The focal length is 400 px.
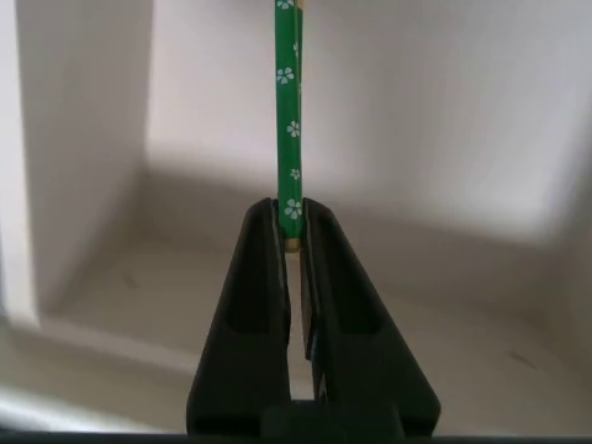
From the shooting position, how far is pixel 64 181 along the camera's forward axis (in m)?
0.228

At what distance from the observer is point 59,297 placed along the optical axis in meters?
0.235

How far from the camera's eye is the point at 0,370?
19.3cm

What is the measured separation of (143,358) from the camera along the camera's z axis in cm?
21.4

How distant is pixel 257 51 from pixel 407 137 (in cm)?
12.6

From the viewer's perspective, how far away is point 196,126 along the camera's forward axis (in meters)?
0.312

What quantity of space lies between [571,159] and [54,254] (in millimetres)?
346

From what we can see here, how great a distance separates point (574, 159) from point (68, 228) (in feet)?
1.113

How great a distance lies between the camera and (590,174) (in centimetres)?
29.0

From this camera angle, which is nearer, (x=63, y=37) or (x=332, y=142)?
(x=63, y=37)

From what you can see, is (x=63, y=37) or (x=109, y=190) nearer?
(x=63, y=37)

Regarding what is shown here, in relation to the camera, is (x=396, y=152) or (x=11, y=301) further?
(x=396, y=152)

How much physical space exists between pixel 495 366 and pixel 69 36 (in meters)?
0.314

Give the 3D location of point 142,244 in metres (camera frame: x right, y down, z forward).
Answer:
(-0.124, 0.018, 0.316)

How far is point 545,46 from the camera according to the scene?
0.271 metres

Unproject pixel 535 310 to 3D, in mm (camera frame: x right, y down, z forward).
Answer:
(179, 66, 320)

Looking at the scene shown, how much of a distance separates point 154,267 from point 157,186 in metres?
0.076

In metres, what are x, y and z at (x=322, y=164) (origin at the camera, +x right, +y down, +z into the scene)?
(0.019, -0.045, 0.315)

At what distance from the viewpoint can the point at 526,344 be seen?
11.43 inches

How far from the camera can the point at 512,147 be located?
0.296 metres

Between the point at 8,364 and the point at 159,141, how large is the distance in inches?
7.48
